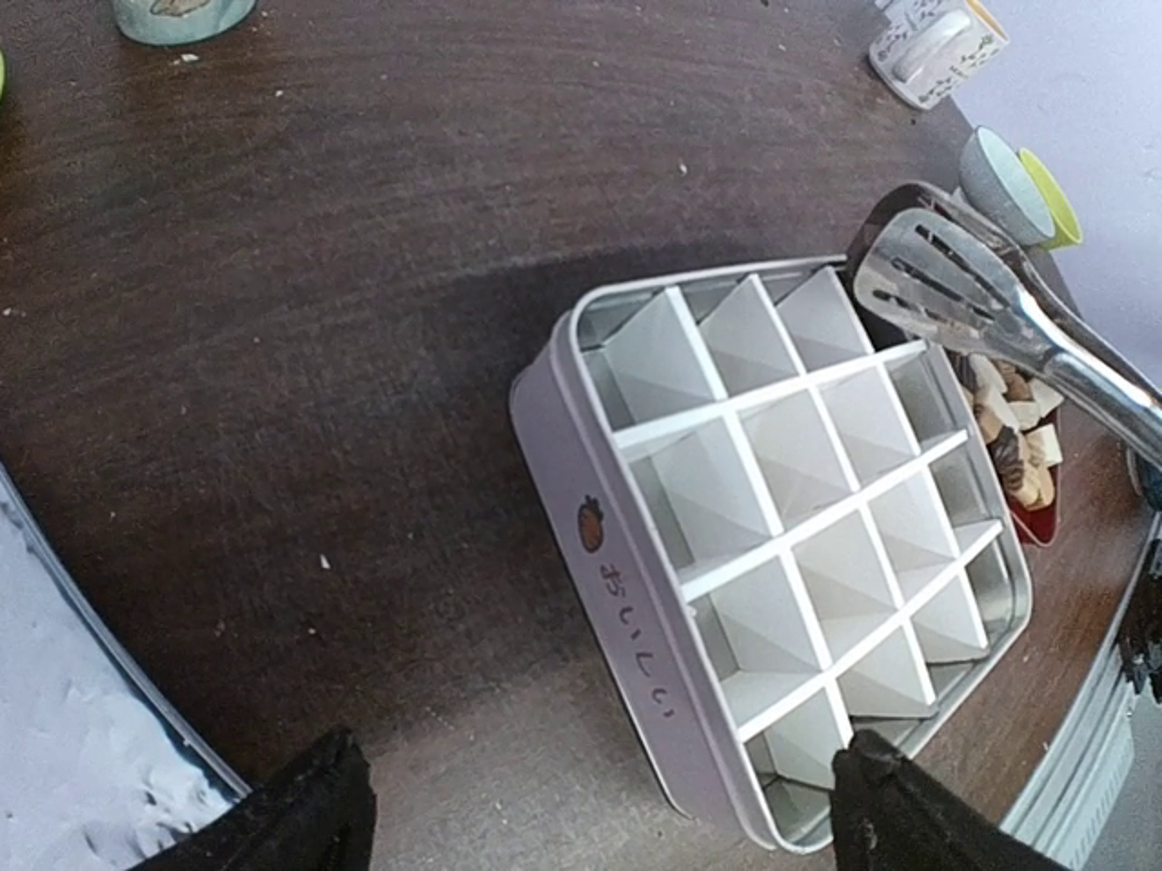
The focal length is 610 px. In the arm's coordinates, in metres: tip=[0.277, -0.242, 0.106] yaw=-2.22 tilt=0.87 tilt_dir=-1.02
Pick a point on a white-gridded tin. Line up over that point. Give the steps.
White-gridded tin: at (719, 403)
Where the gripper would land: (476, 724)
Error right in the picture ≈ 0.058 m
Error up in the picture ≈ 0.098 m
Picture right, in the arm's axes = (cos(yaw), sin(yaw)) = (cos(-2.22), sin(-2.22)) = (-0.605, -0.797)
Picture up, in the arm's axes = (-sin(yaw), cos(yaw)) = (0.797, -0.605)
Move = error right × picture right + error up × picture up = 0.058 × (-0.605, -0.797) + 0.098 × (0.797, -0.605) = (0.043, -0.106) m
Goal = tip + move = (0.277, -0.242) + (0.043, -0.106) = (0.320, -0.348) m
Distance to move = √(0.043² + (-0.106)²) = 0.114 m
Lined up already (within 0.02 m)? 0.114 ≥ 0.02, so no
